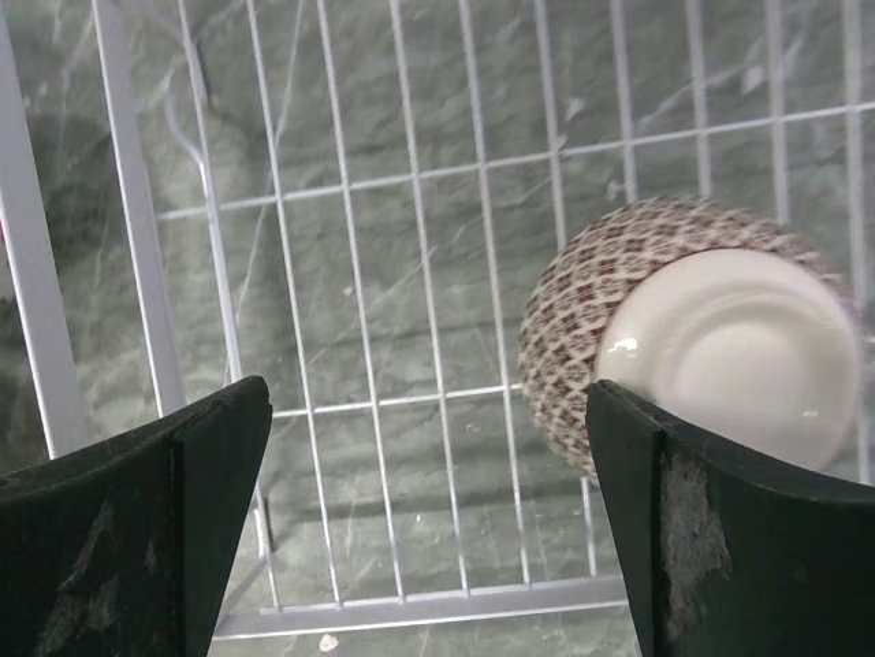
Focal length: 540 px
I want to know the distance between the gripper fingertips and the beige-brown bowl at [697, 342].
Answer:
Around 0.070 meters, I'd say.
